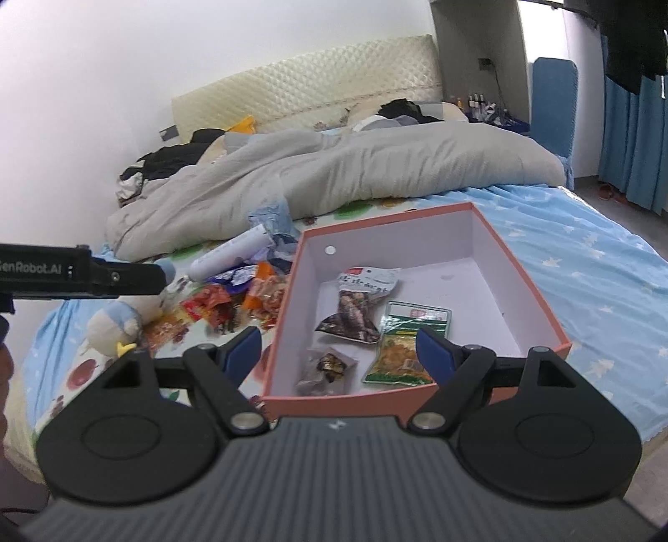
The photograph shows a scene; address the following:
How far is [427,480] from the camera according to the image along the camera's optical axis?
4.0cm

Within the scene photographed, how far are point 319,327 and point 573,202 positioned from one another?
0.71 meters

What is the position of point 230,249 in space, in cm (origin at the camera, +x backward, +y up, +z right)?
(-67.8, 2.0, -24.9)

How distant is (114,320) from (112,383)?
1.903 feet

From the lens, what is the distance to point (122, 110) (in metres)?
1.78

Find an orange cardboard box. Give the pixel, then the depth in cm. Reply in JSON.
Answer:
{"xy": [521, 292], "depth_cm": 34.5}

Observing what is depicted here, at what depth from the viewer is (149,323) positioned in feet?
1.93

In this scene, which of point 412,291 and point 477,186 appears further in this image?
point 477,186

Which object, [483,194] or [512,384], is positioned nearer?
[512,384]

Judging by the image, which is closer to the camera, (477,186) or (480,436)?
(480,436)

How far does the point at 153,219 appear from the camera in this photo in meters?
0.86

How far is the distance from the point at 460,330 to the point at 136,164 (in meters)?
2.31

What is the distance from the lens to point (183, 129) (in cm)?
185.2

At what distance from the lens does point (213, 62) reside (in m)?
1.70

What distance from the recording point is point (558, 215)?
0.59 meters

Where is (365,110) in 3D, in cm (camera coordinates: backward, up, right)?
(-167.4, 86.7, 14.7)

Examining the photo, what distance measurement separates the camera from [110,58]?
152.7 centimetres

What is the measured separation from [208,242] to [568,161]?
1.71m
